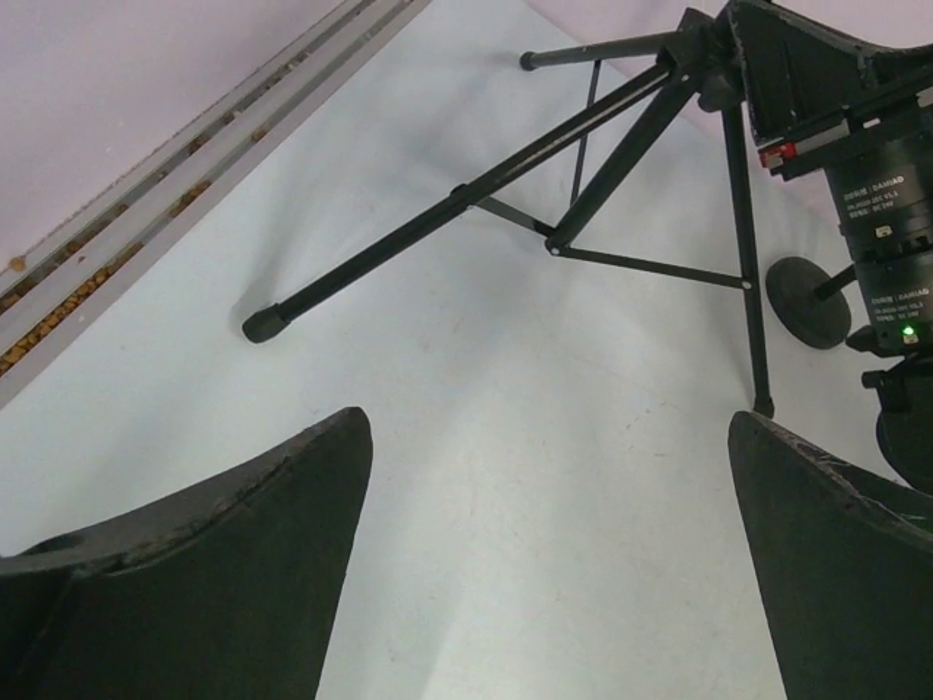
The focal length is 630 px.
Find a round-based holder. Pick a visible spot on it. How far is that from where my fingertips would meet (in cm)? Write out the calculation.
Where the fingertips would meet: at (546, 427), depth ≈ 14.9 cm
Round-based holder: at (814, 317), depth ≈ 67.0 cm
Ahead = object depth - fingertip depth = 67.0 - 14.9 = 52.1 cm
Right of the fingertips ≈ 28.2 cm
Down from the fingertips ≈ -5.6 cm
Distance = √(ahead² + right² + down²) = √(52.1² + 28.2² + (-5.6)²) = 59.5 cm
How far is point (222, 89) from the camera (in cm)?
51.0
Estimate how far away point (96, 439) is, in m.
0.34
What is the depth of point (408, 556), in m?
0.38
